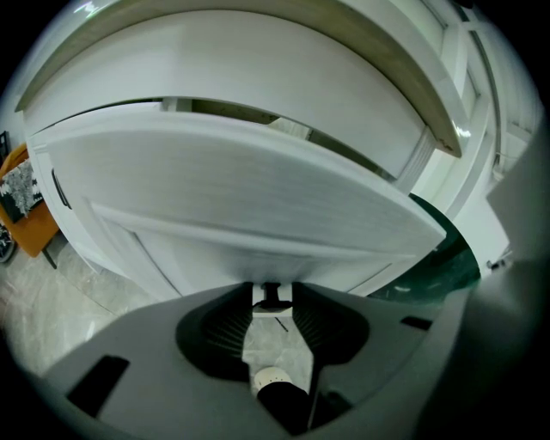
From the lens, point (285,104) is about 9.2 centimeters away.
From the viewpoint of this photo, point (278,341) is 43.5 centimeters away.
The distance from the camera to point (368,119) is 9.5 centimeters.
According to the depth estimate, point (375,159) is 12.4 centimeters from the camera.
